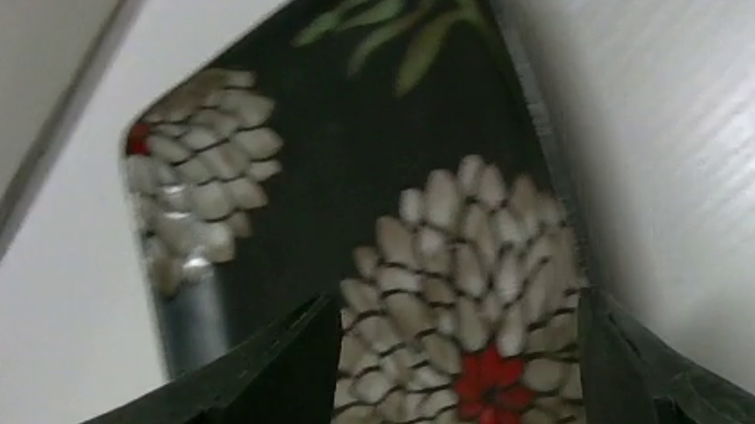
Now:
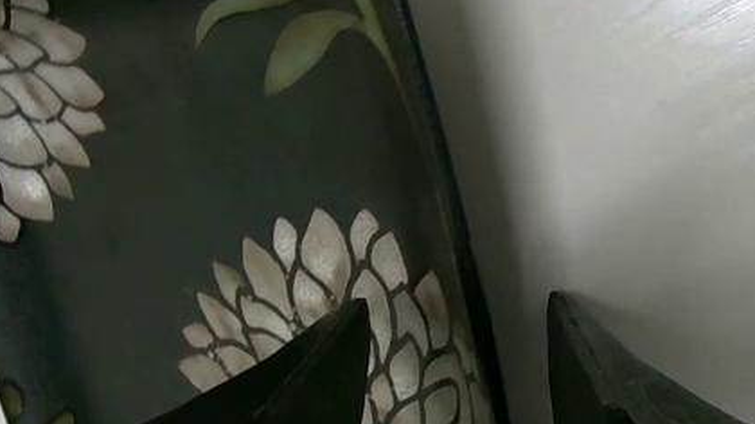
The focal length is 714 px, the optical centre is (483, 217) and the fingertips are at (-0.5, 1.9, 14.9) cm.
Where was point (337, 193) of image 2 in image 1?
[448, 151]
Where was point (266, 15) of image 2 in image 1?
[400, 38]
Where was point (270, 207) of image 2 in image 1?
[399, 184]
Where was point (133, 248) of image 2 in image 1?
[293, 262]
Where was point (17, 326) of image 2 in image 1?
[195, 351]
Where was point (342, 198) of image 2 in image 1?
[452, 154]
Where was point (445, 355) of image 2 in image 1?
[544, 245]
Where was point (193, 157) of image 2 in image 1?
[342, 168]
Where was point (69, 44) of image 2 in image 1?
[261, 109]
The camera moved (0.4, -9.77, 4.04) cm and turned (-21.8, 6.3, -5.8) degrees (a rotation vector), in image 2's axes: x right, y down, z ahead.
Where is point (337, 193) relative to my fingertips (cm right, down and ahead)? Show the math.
Match in image 1: (448, 151)
Lens distortion: small
With the camera's turn undone = (448, 151) rotated by (21.8, -6.3, 5.8) degrees = (382, -159)
Parallax in y = -159 - 193 = -352 px
Pixels from centre = -159 - 217 = -376 px
Depth = (focal length * move down - pixels from centre * move ahead) / parallax = (714 * (-9.77) - (-376) * 4.04) / (-352) = (-6975.78 - (-1519.04)) / (-352) = -5456.74 / (-352) = 15.5 cm
Right of the camera = (x - centre x) * depth / focal length = (337 - 483) * 15.5 / 714 = -3.2 cm
Down from the camera = (y - centre y) * depth / focal length = (193 - 217) * 15.5 / 714 = -0.5 cm
Offset = (right, down, depth) - fingertips = (-3.2, -0.5, 15.5) - (-0.5, 1.9, 14.9) = (-2.7, -2.4, 0.6) cm
Would closing now pinch that exact spot? no
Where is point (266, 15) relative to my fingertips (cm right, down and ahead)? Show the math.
Match in image 1: (400, 38)
Lens distortion: small
With the camera's turn undone = (400, 38) rotated by (21.8, -6.3, 5.8) degrees = (332, -322)
Parallax in y = -322 - 15 = -337 px
Pixels from centre = -322 - 217 = -539 px
Depth = (focal length * move down - pixels from centre * move ahead) / parallax = (714 * (-9.77) - (-539) * 4.04) / (-337) = (-6975.78 - (-2177.56)) / (-337) = -4798.22 / (-337) = 14.2 cm
Right of the camera = (x - centre x) * depth / focal length = (266 - 483) * 14.2 / 714 = -4.3 cm
Down from the camera = (y - centre y) * depth / focal length = (15 - 217) * 14.2 / 714 = -4.0 cm
Offset = (right, down, depth) - fingertips = (-4.3, -4.0, 14.2) - (-0.5, 1.9, 14.9) = (-3.8, -5.9, -0.7) cm
Would closing now pinch that exact spot? no
